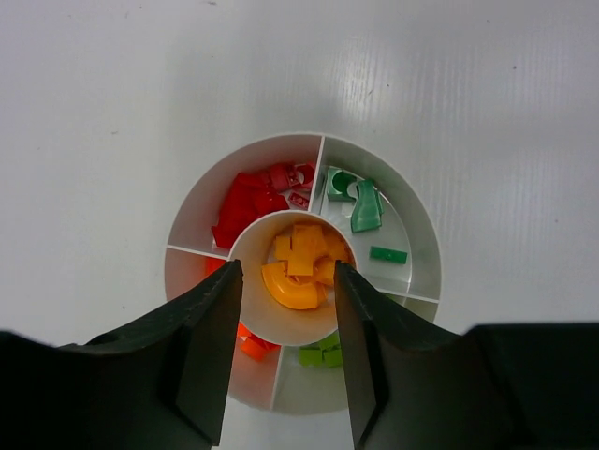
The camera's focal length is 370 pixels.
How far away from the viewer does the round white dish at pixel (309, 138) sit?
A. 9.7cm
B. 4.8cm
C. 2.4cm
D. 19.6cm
D
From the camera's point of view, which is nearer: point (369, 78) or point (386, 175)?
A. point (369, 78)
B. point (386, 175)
B
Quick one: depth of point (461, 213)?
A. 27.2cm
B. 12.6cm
A
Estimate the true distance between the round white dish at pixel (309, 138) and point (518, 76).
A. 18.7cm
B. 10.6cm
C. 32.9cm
A
